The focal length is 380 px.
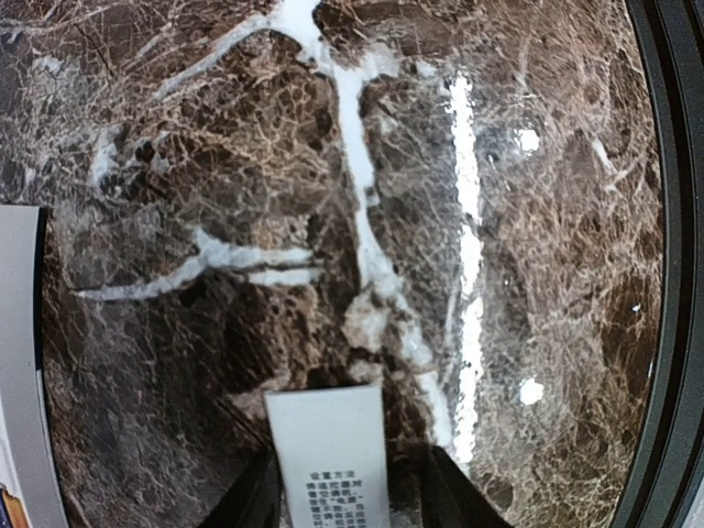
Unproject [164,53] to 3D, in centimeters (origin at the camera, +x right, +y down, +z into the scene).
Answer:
(-5.0, -5.9, 8.6)

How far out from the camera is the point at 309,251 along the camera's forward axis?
0.295 ft

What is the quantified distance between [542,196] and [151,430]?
128 mm

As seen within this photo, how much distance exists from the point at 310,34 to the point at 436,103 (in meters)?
0.037

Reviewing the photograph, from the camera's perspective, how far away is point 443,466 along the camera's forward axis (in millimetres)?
78

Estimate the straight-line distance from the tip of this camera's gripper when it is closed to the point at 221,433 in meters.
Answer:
0.037

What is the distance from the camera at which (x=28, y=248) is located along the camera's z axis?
8.1 cm

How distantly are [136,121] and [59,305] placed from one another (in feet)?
0.193

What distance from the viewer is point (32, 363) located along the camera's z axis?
0.086m

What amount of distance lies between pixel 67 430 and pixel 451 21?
0.172m

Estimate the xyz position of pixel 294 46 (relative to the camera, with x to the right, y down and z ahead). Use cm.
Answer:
(-1.2, -5.6, 8.6)

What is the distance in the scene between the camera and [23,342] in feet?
0.269

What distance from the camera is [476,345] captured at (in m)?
0.092

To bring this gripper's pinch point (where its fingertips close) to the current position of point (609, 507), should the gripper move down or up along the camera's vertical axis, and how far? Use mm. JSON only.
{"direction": "down", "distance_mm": 38}

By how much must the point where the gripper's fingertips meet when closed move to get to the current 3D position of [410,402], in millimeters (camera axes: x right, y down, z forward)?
(15, -18, 1)

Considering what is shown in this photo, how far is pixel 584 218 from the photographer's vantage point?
8.9 cm

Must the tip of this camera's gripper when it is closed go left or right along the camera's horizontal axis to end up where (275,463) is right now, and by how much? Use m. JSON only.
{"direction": "left", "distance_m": 0.020}

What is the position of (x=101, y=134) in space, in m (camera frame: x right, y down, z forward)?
(-0.068, -0.037, 0.087)

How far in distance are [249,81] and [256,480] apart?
0.096m

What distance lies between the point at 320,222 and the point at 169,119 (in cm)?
4.9

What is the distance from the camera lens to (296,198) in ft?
0.292

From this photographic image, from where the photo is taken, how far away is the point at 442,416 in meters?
0.094
